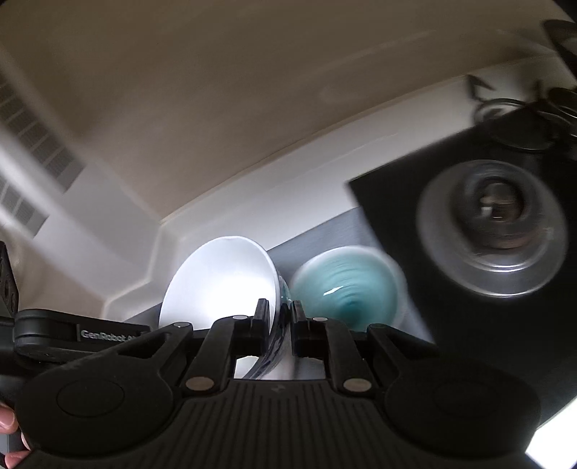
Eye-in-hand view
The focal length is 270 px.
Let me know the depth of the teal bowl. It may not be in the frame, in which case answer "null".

0.282 meters

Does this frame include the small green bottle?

no

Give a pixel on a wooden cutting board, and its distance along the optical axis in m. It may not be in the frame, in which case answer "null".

null

